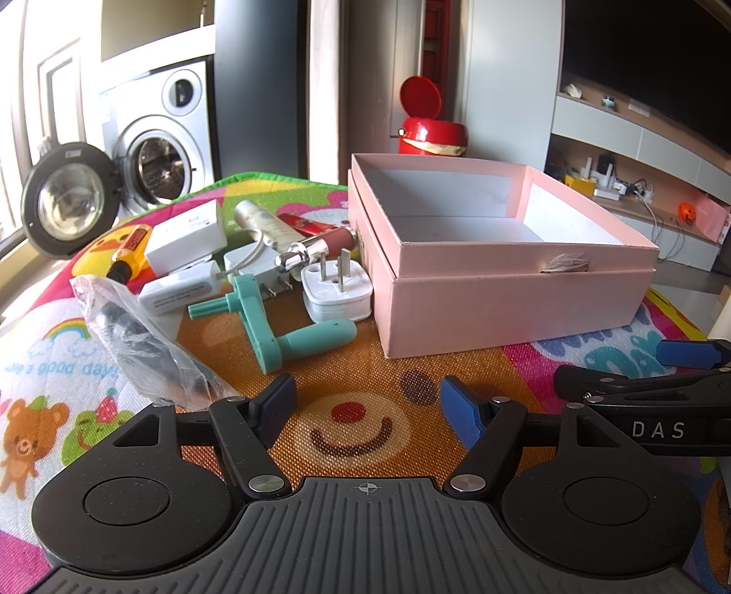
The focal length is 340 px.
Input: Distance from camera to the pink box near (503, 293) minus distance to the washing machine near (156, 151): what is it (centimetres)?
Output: approx. -103.2 centimeters
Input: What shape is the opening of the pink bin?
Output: Rectangular
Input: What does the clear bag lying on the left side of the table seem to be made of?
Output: Thin clear plastic
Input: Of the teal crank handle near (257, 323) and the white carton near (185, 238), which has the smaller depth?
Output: the teal crank handle
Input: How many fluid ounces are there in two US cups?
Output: Two US cups hold 16 US fluid ounces.
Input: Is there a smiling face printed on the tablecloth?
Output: Yes, there is
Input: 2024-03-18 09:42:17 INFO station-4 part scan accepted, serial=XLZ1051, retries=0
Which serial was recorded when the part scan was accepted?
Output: XLZ1051
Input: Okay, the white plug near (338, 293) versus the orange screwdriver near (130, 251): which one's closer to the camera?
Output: the white plug
